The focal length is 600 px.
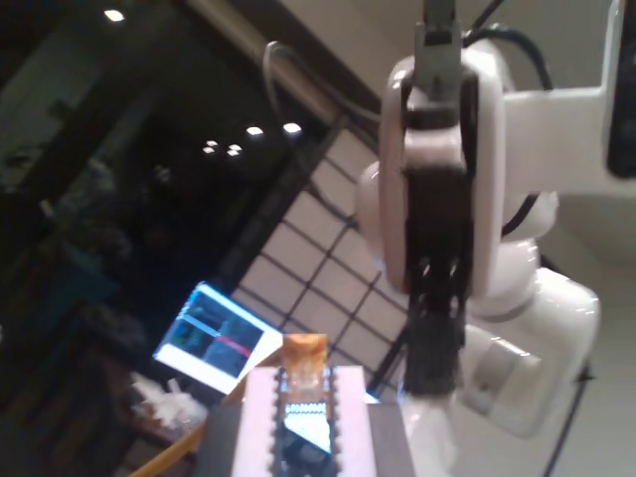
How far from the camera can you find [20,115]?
2.85m

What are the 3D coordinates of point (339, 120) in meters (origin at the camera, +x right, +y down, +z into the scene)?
(0.115, -0.698, 3.457)

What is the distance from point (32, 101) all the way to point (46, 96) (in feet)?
0.22

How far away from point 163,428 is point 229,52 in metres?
2.22

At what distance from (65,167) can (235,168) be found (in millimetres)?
834

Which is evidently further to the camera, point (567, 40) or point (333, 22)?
point (333, 22)

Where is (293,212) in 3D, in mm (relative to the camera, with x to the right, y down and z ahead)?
(-137, -167, 3263)

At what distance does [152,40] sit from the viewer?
313.4 centimetres

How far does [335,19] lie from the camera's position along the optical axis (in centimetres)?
317.3

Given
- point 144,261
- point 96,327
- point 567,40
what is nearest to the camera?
point 96,327

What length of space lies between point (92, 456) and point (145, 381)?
25.6cm

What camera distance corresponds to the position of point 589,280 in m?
3.99

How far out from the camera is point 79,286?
2555mm

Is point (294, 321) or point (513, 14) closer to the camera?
point (513, 14)

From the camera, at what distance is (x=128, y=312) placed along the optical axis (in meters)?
2.63

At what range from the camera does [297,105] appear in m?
3.41

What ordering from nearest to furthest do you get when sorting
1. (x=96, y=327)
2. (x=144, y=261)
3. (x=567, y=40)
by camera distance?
(x=96, y=327) < (x=567, y=40) < (x=144, y=261)

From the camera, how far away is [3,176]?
2.79 meters

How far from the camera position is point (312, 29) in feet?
10.17

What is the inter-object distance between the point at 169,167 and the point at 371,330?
139.1 centimetres

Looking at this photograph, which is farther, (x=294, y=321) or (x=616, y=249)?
(x=616, y=249)

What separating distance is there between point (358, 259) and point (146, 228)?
1.14 metres

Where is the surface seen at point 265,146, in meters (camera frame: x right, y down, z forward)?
(-0.292, -0.530, 3.324)
